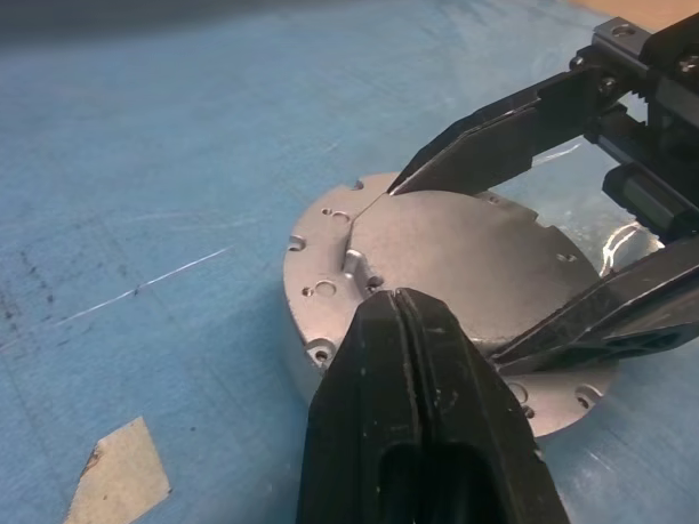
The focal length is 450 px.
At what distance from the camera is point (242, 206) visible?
20.0cm

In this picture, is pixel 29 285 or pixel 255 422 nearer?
pixel 255 422

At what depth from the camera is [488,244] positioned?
0.121m

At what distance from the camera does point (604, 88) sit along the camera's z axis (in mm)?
134

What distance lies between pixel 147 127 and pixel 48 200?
0.069 meters

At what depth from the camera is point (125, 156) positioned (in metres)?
0.217

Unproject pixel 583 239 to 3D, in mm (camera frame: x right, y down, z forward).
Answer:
(109, -11, 207)

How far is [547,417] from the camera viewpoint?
10.3 cm

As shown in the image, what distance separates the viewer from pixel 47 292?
6.15 inches

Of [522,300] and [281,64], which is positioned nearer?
[522,300]

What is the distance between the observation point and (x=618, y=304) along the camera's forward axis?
9.2 centimetres

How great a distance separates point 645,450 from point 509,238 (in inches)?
3.20

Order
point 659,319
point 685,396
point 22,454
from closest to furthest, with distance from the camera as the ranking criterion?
point 659,319, point 22,454, point 685,396

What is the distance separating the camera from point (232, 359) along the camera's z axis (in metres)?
0.145

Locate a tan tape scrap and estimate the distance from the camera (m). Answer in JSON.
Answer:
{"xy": [118, 490], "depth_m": 0.113}

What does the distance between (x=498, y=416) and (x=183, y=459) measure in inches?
3.72

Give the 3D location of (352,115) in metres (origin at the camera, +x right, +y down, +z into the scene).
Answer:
(0.002, -0.087, 0.268)

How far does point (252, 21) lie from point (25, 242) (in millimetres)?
277
